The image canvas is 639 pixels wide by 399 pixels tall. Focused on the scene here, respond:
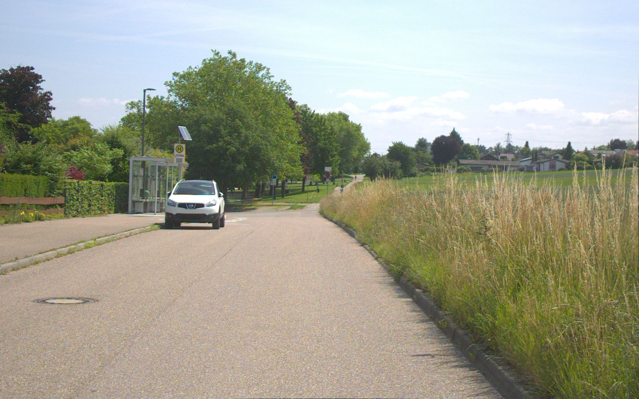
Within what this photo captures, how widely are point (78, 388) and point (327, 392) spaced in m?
1.80

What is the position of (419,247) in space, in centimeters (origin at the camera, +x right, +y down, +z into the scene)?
(145, 73, 1611)

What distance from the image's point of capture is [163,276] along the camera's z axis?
58.3ft

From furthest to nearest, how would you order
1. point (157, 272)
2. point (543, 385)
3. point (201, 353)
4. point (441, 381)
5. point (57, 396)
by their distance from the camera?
point (157, 272) → point (201, 353) → point (441, 381) → point (57, 396) → point (543, 385)

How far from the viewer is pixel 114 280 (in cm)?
1695

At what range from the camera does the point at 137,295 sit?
14.8 metres

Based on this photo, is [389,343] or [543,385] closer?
[543,385]

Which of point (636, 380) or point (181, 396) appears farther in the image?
point (181, 396)

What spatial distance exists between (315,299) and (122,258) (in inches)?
311

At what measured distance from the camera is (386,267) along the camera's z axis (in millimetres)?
20003

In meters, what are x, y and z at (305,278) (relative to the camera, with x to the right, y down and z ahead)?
(-0.18, 1.28, 17.66)

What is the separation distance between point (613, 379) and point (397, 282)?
37.2 ft

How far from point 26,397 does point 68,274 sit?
10135mm

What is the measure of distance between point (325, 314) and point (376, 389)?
14.8 ft

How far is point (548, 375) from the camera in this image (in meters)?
7.28

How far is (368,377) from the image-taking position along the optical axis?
351 inches

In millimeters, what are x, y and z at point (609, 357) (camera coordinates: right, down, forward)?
(1576, 869, 6150)

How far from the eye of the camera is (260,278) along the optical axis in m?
17.5

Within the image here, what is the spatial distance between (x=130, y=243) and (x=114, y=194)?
2161 centimetres

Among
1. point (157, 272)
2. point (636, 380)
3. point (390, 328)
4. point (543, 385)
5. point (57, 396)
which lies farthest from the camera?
point (157, 272)

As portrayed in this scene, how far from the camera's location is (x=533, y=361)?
7.81 metres

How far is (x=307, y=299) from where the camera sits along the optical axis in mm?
14638

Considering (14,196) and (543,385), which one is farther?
(14,196)
